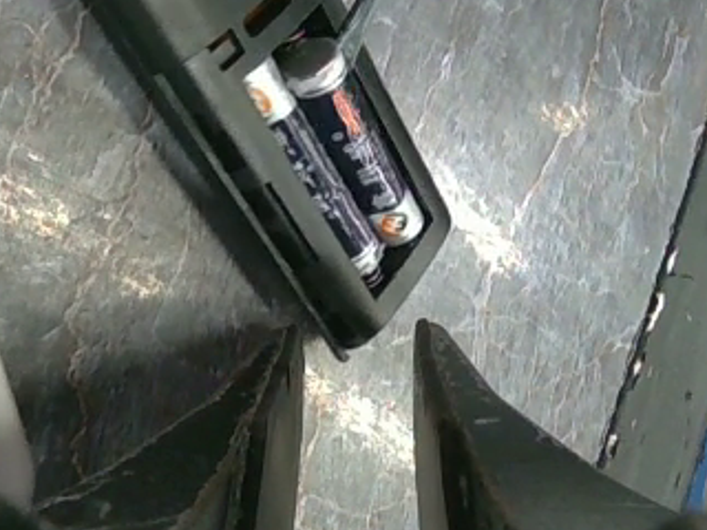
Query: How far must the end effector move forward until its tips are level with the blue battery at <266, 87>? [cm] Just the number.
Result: 1.8
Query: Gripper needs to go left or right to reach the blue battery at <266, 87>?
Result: left
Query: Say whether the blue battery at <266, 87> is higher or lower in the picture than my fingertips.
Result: higher
